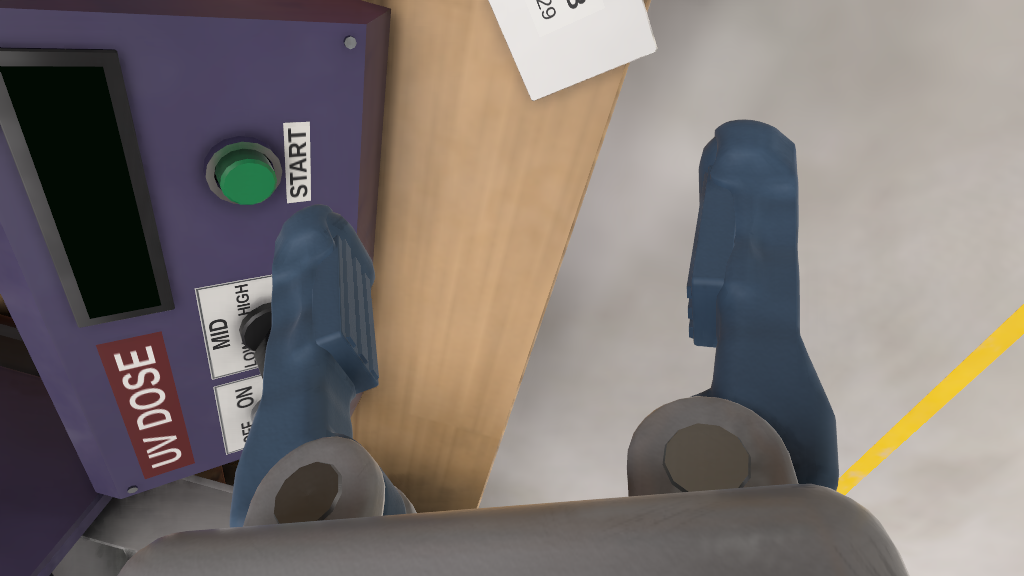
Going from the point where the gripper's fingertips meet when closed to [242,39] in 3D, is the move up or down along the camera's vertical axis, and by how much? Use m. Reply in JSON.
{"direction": "up", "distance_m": 0.075}

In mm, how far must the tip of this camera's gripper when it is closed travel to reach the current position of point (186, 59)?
159

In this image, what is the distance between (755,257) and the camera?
8.4 centimetres

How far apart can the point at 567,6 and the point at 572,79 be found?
0.100ft

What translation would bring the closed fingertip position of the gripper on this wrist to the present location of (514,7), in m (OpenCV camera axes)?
(-0.001, -0.103, 0.119)

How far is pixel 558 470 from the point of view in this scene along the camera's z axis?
76.40 inches

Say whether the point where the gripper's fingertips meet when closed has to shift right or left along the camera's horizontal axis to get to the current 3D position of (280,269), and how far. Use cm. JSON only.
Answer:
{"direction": "left", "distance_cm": 4.8}

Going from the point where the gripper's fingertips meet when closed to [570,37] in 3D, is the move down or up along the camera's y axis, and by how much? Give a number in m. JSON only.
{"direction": "up", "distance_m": 0.091}

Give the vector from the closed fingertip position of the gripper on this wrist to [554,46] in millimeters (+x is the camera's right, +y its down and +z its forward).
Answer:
(17, -89, 126)

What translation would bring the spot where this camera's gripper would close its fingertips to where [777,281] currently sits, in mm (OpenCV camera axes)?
(36, 17, -41)

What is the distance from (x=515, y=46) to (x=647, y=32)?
0.057 metres

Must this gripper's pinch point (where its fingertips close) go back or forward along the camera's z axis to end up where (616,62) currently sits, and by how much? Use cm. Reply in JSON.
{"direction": "forward", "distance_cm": 12.6}

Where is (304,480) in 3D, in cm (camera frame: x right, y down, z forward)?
(-2.7, 2.6, 7.4)

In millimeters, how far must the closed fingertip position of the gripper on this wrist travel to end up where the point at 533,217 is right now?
185

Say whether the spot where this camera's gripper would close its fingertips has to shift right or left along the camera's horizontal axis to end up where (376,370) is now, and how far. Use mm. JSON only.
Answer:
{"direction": "left", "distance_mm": 28}

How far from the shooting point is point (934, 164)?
1120 mm

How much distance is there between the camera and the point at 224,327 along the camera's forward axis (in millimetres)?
288

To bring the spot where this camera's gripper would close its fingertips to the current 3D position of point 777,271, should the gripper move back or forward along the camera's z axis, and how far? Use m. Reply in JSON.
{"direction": "back", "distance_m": 0.040}

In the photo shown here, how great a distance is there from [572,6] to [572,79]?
3.0 centimetres

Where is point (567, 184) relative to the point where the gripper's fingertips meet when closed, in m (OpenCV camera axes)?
(0.027, -0.036, 0.169)
